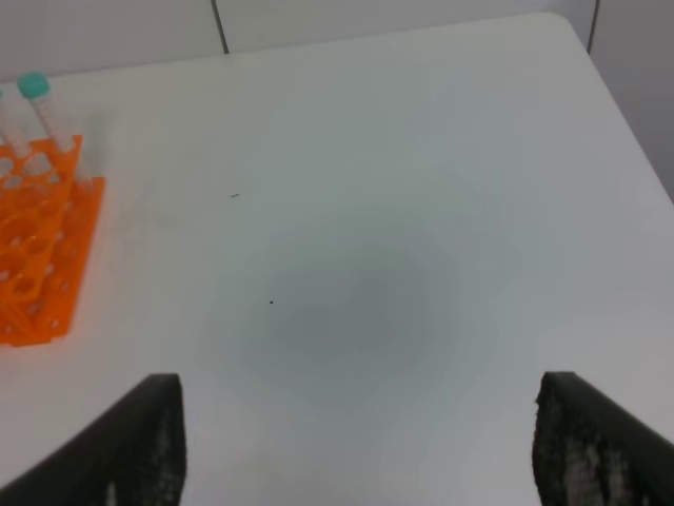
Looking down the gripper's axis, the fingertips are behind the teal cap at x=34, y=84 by 38.4 cm.
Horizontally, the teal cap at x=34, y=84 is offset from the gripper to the left.
